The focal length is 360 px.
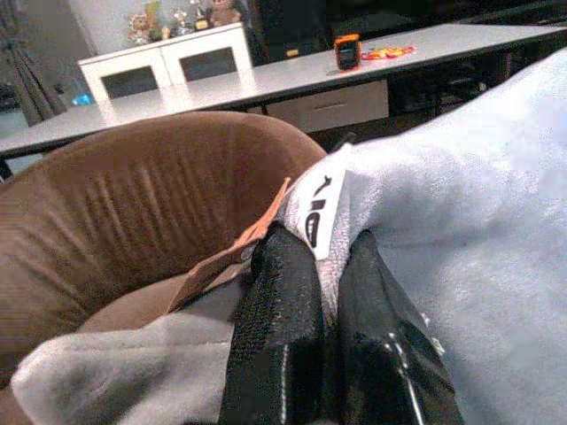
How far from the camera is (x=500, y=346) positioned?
0.339 ft

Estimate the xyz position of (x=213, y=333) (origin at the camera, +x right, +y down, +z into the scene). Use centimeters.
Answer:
(-1.7, 2.8, 8.7)

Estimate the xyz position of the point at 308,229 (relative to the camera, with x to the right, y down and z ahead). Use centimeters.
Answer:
(0.5, 0.3, 7.7)

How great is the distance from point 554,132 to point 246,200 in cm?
69.9

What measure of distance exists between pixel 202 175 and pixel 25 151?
1.825 feet

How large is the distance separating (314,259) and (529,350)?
0.07 m

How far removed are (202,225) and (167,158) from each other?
17.6 centimetres

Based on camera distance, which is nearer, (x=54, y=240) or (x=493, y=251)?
(x=493, y=251)

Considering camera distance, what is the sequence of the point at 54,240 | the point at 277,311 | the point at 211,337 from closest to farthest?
1. the point at 277,311
2. the point at 211,337
3. the point at 54,240

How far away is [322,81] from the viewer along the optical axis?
3.030 ft

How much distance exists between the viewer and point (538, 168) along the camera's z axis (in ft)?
0.37

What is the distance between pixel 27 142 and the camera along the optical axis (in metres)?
1.01

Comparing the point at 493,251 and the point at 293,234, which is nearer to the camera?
the point at 293,234

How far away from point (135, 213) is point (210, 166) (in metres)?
0.20

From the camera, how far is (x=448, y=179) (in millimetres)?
100

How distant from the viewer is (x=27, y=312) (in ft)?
2.35

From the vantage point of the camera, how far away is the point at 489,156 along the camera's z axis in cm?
11.4

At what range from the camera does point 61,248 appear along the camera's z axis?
0.78 m

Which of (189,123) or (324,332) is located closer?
(324,332)

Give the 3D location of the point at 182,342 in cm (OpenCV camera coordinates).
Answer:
(-2.4, 3.0, 8.6)

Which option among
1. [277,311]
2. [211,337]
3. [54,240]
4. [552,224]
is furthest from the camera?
[54,240]

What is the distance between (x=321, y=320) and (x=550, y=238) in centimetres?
8.9

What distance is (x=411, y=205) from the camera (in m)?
0.09
